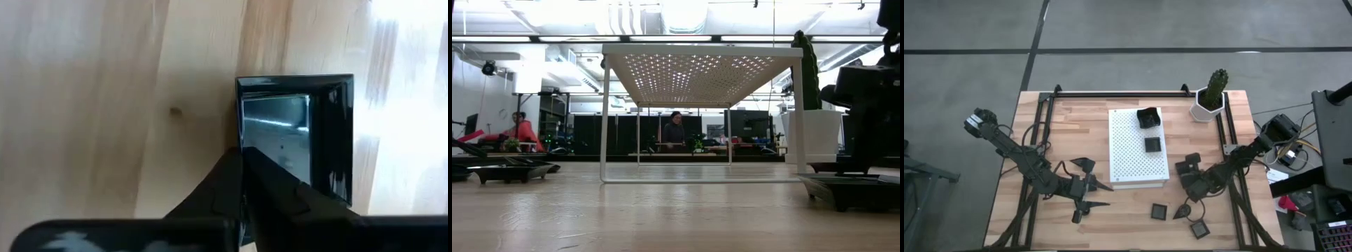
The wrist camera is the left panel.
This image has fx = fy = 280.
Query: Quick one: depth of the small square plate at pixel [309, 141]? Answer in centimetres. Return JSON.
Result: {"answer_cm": 13.2}
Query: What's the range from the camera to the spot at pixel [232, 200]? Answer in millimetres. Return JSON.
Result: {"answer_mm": 66}
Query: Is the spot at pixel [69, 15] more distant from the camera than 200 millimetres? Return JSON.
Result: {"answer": false}
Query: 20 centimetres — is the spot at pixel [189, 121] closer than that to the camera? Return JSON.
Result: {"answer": true}
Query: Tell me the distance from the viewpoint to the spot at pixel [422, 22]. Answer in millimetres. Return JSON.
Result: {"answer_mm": 167}
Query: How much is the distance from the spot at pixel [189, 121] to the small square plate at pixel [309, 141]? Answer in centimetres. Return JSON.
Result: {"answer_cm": 5.9}
